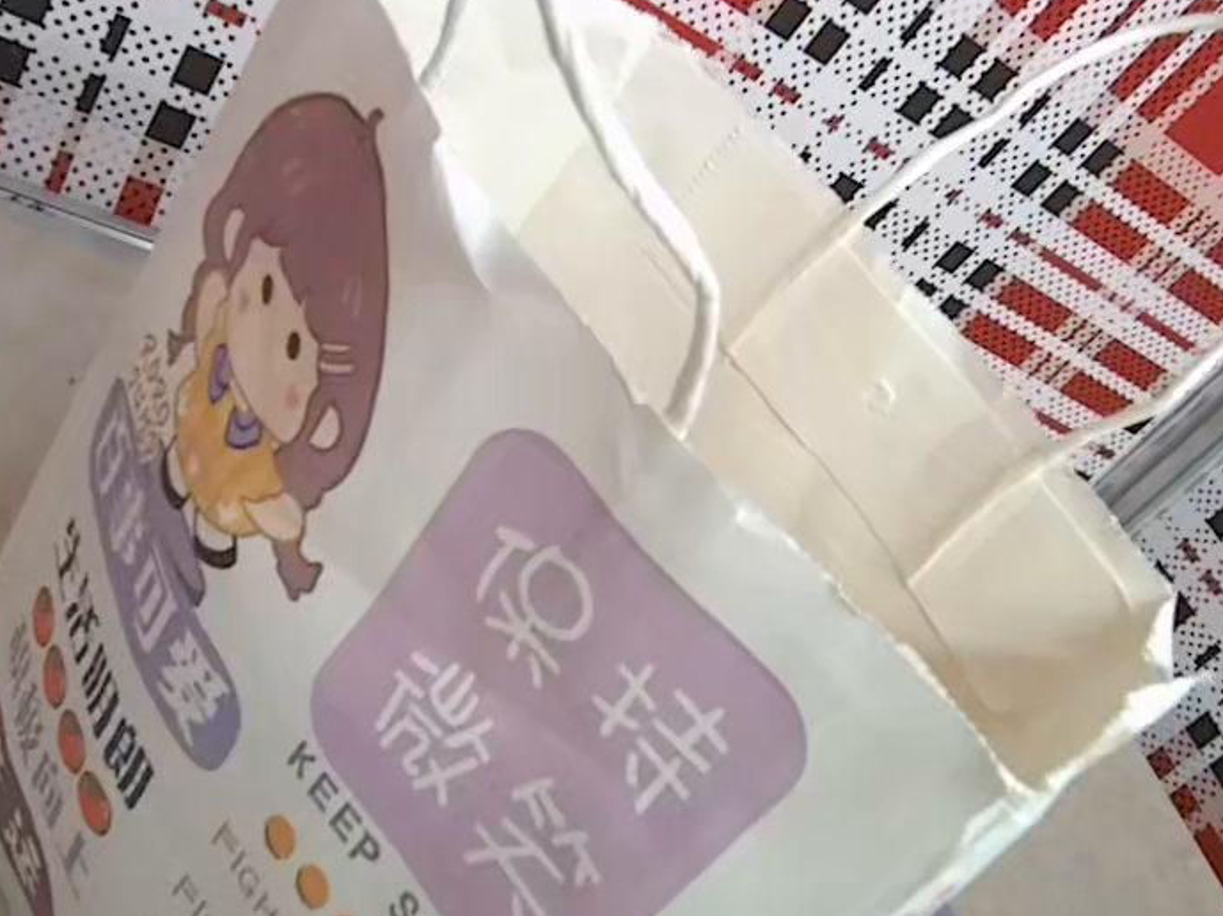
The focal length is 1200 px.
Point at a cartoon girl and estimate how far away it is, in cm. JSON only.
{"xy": [276, 350], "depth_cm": 23.9}
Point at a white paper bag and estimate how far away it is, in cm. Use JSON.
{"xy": [489, 719], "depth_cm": 22.0}
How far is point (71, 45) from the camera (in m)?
0.567
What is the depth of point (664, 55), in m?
0.329
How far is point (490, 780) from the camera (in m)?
0.221
